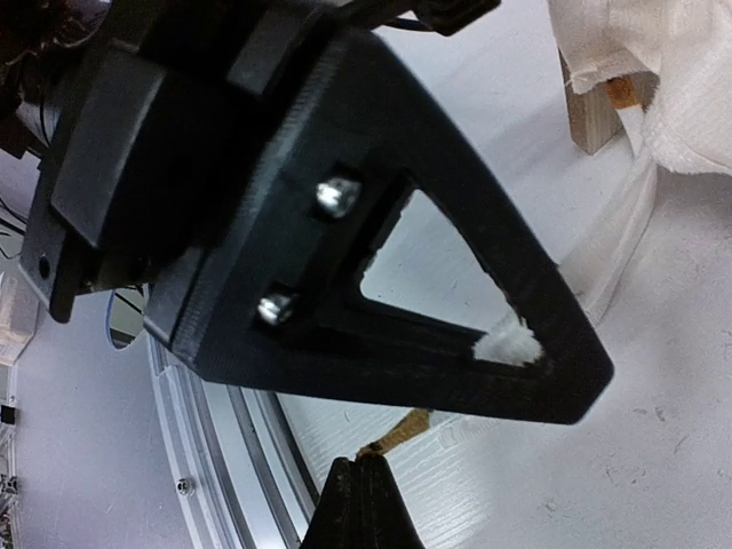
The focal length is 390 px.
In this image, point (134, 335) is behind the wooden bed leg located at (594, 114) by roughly 14.4 cm.
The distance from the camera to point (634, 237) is 14.6 cm.
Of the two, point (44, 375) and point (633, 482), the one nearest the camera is point (633, 482).
